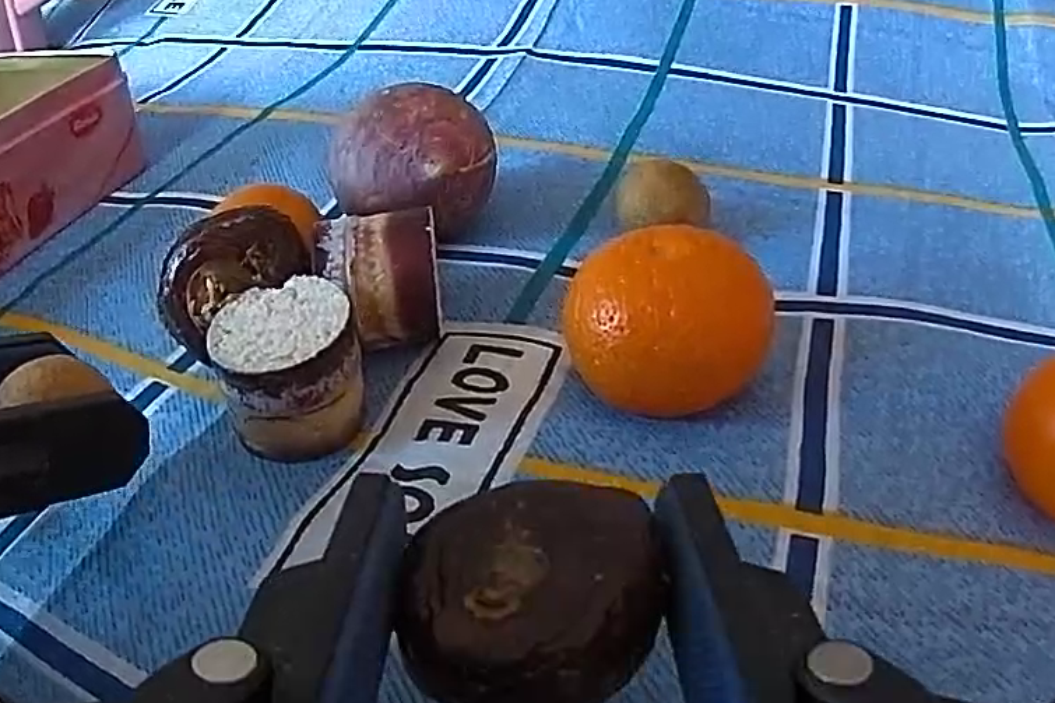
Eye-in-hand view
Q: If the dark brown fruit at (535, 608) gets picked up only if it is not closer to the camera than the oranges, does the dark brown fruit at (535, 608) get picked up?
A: no
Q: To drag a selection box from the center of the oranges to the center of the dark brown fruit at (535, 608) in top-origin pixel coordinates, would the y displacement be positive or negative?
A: positive
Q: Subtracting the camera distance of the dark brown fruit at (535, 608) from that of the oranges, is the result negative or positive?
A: positive
